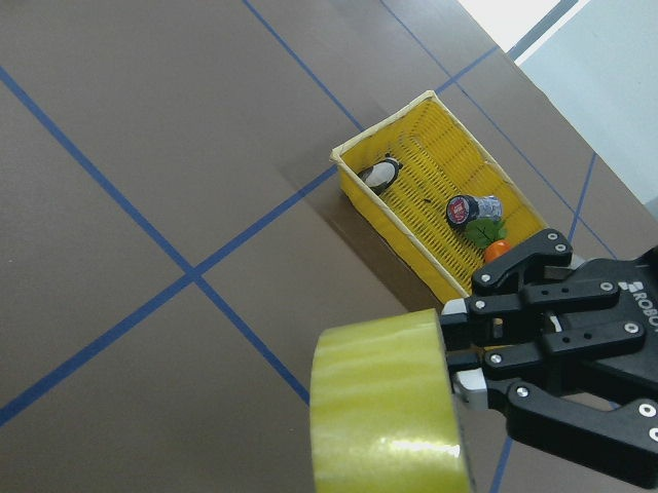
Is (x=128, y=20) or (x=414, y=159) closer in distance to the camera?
(x=128, y=20)

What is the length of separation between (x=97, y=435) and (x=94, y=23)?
452 mm

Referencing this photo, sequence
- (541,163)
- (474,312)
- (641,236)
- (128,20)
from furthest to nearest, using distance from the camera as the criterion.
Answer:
(641,236) → (541,163) → (128,20) → (474,312)

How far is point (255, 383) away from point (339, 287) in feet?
0.527

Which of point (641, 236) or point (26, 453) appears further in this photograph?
point (641, 236)

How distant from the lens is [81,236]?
41.7cm

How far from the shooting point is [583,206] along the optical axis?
1040 mm

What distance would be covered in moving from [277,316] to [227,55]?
37.5 centimetres

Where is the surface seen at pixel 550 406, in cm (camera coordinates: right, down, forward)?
(9.1, 6.5, 19.6)

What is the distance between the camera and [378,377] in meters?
0.166

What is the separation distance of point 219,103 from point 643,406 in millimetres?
538

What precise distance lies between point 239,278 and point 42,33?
332mm

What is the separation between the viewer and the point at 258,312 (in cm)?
47.7

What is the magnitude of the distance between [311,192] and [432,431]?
458 millimetres

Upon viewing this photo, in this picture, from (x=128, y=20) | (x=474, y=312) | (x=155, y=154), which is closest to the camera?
(x=474, y=312)

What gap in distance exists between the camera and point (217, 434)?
0.398m

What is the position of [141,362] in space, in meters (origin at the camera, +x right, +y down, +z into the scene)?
(-0.155, 0.094, 0.394)

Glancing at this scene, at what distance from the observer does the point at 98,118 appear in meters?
0.485

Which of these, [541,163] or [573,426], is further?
[541,163]

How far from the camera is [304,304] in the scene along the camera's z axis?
20.20 inches

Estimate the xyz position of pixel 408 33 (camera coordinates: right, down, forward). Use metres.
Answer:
(0.167, -0.452, 1.001)

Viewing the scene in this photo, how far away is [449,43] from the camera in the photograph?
3.597 ft

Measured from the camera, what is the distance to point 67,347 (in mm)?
369
